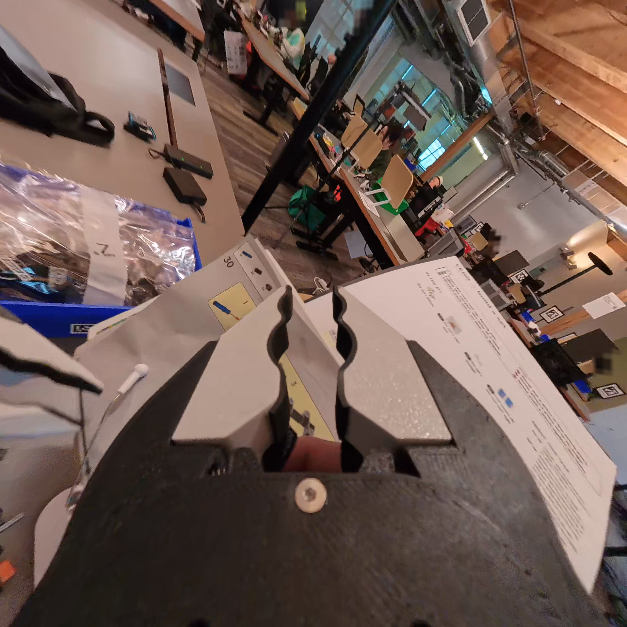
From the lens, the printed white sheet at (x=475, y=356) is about 0.259 m away.
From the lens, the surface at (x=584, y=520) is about 0.212 m away.
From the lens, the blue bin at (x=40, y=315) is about 0.304 m away.
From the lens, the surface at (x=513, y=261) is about 3.754 m away.
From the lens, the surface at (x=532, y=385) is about 0.273 m away.
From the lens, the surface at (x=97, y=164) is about 0.567 m away.
